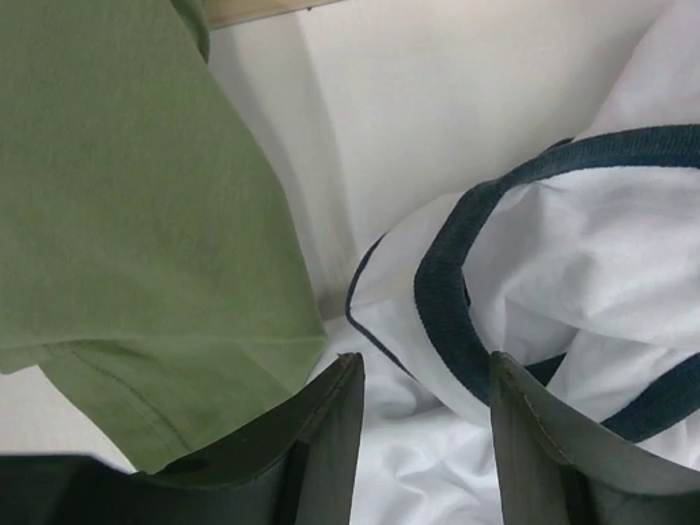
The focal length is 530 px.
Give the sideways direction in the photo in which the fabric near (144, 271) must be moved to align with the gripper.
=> right
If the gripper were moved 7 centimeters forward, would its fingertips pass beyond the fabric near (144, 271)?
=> yes
